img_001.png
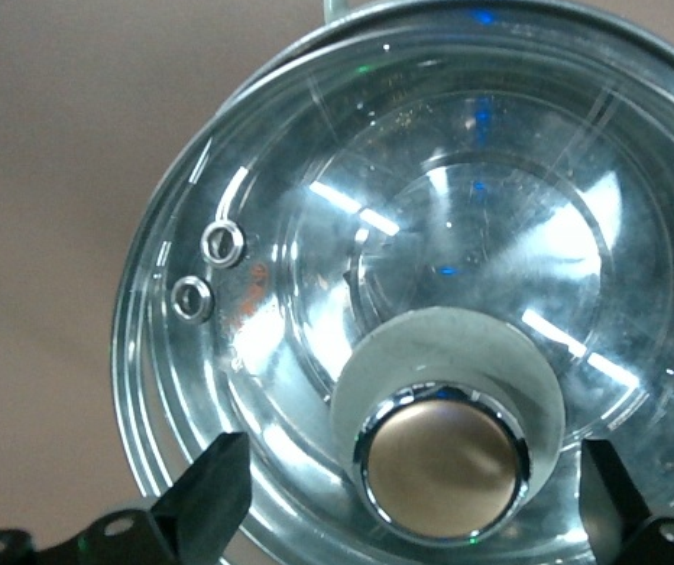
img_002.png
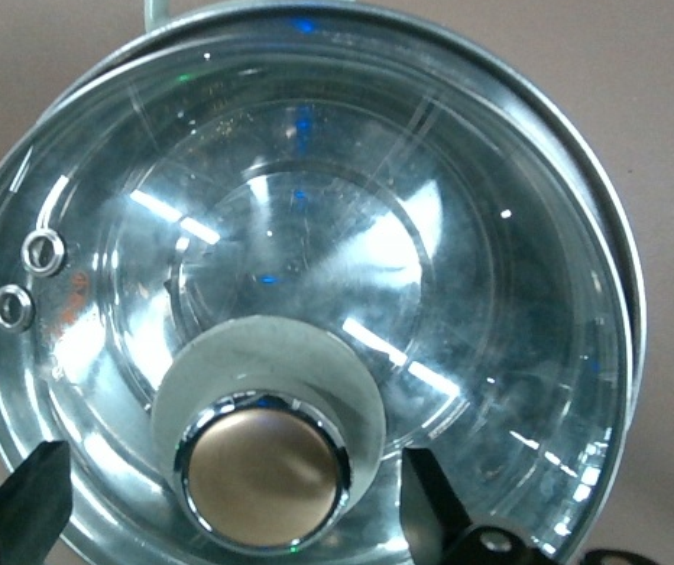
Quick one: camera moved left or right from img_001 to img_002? right
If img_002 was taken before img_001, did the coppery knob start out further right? no
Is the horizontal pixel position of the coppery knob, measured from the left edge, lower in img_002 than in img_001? yes
